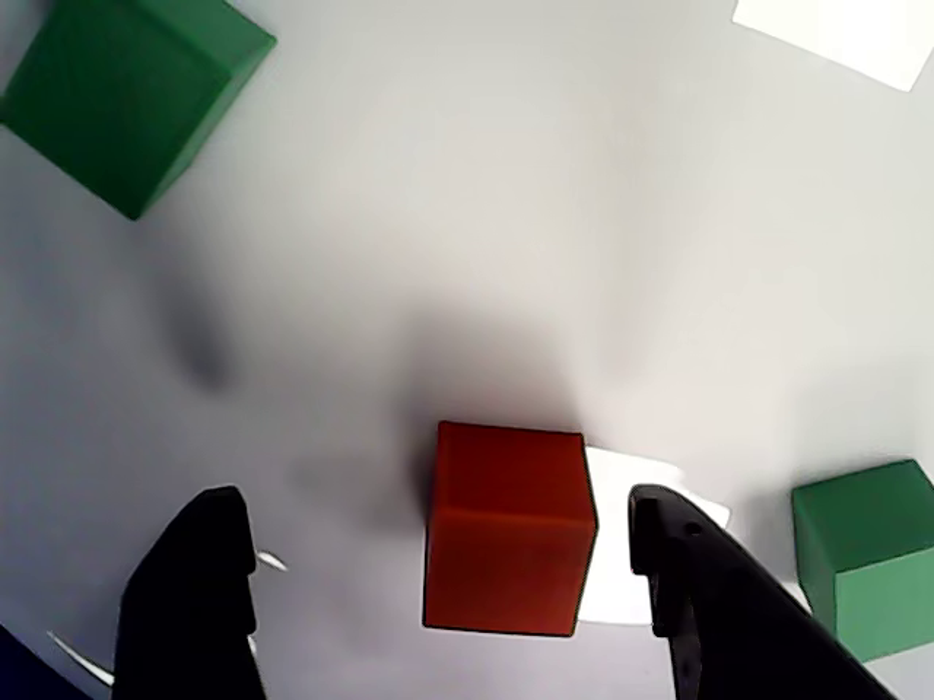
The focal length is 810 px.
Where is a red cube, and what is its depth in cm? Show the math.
Position in the image: (514, 514)
Opposite edges: (430, 524), (594, 538)
Size in the image = √((594 − 430)² + (538 − 524)²) = 165 px
Actual size ≈ 2.1 cm
Depth = focal length × actual size ÷ size in the image = 810 × 2.1 ÷ 165 = 10.3 cm
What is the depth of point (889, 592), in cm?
10.8
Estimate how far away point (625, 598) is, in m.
0.133
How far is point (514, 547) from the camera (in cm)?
10.2
